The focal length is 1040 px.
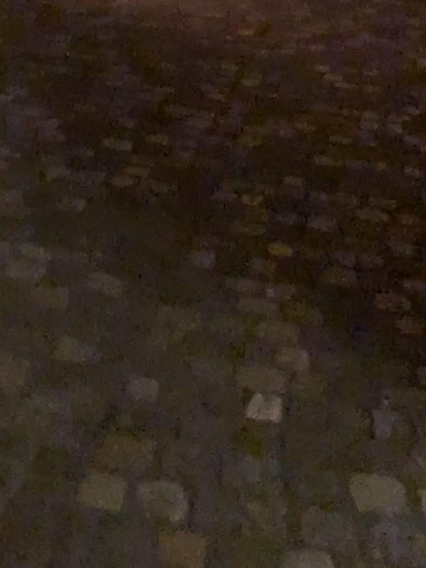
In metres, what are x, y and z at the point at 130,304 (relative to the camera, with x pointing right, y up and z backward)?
(-0.19, -0.05, -2.43)

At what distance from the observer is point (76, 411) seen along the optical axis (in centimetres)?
207

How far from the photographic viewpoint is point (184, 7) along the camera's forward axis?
15.7 ft

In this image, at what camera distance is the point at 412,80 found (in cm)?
412

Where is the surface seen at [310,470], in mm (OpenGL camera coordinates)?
(178, -337, -1971)

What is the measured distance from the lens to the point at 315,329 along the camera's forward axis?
94.8 inches

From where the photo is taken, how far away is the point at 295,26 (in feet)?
15.3

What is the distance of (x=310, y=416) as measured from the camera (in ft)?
6.92

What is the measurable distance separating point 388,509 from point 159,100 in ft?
6.97

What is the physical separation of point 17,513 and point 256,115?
6.95ft

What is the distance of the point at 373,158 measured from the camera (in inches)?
133

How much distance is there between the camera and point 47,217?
276 cm

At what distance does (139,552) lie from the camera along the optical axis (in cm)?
176

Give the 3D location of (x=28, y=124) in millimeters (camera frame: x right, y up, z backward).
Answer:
(-600, 513, -3330)
